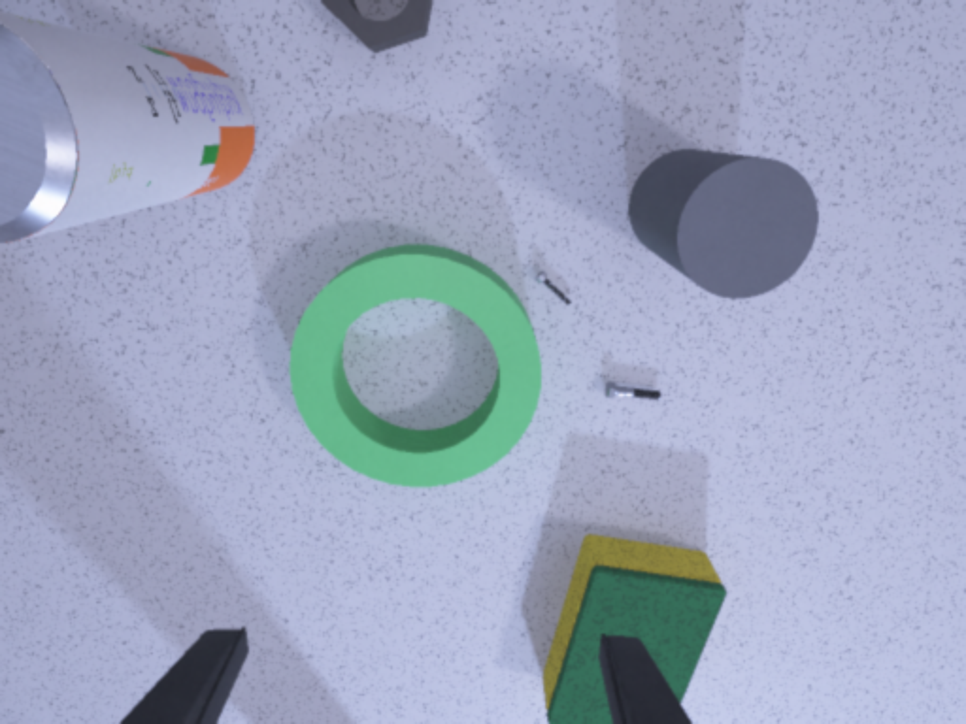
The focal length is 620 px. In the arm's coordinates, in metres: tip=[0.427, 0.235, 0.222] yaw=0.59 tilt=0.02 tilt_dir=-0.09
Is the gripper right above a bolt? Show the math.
Bolt: pixel (551, 287)
Going straight down, the gripper lands at: (453, 345)
Error right in the picture: about 0.046 m
Error up in the picture: about 0.031 m
Picture right, in the arm's axes = (cos(yaw), sin(yaw)) = (cos(0.59), sin(0.59)) = (0.831, 0.556)
Picture up, in the arm's axes = (-sin(yaw), cos(yaw)) = (-0.556, 0.831)
Move = error right * picture right + error up * picture up = 0.046 * (0.831, 0.556) + 0.031 * (-0.556, 0.831) = (0.021, 0.051) m
New position = tip + move = (0.427, 0.235) + (0.021, 0.051) = (0.448, 0.286) m
Distance to move = sqrt(0.021^2 + 0.051^2) = 0.055 m
Lined up (within 0.02 m)? 0.055 >= 0.02, so no
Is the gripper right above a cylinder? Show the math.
Cylinder: pixel (725, 219)
Going straight down, the gripper lands at: (453, 345)
Error right in the picture: about 0.094 m
Error up in the picture: about 0.072 m
Picture right, in the arm's axes = (cos(yaw), sin(yaw)) = (cos(0.59), sin(0.59)) = (0.831, 0.556)
Picture up, in the arm's axes = (-sin(yaw), cos(yaw)) = (-0.556, 0.831)
Move = error right * picture right + error up * picture up = 0.094 * (0.831, 0.556) + 0.072 * (-0.556, 0.831) = (0.038, 0.112) m
New position = tip + move = (0.427, 0.235) + (0.038, 0.112) = (0.465, 0.347) m
Distance to move = sqrt(0.038^2 + 0.112^2) = 0.118 m
Lined up (within 0.02 m)? 0.118 >= 0.02, so no
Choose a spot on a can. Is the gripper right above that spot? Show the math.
Can: pixel (108, 127)
Going straight down, the gripper lands at: (453, 345)
Error right in the picture: about -0.083 m
Error up in the picture: about 0.099 m
Picture right, in the arm's axes = (cos(yaw), sin(yaw)) = (cos(0.59), sin(0.59)) = (0.831, 0.556)
Picture up, in the arm's axes = (-sin(yaw), cos(yaw)) = (-0.556, 0.831)
Move = error right * picture right + error up * picture up = -0.083 * (0.831, 0.556) + 0.099 * (-0.556, 0.831) = (-0.124, 0.036) m
New position = tip + move = (0.427, 0.235) + (-0.124, 0.036) = (0.303, 0.271) m
Distance to move = sqrt((-0.124)^2 + 0.036^2) = 0.129 m
Lined up (within 0.02 m)? 0.129 >= 0.02, so no
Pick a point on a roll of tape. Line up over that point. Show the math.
Roll of tape: pixel (383, 438)
Going straight down, the gripper lands at: (453, 345)
Error right in the picture: about -0.033 m
Error up in the picture: about -0.042 m
Picture right, in the arm's axes = (cos(yaw), sin(yaw)) = (cos(0.59), sin(0.59)) = (0.831, 0.556)
Picture up, in the arm's axes = (-sin(yaw), cos(yaw)) = (-0.556, 0.831)
Move = error right * picture right + error up * picture up = -0.033 * (0.831, 0.556) + (-0.042) * (-0.556, 0.831) = (-0.004, -0.053) m
New position = tip + move = (0.427, 0.235) + (-0.004, -0.053) = (0.423, 0.182) m
Distance to move = sqrt((-0.004)^2 + (-0.053)^2) = 0.053 m
Lined up before the move (within 0.02 m)? 0.053 >= 0.02, so no
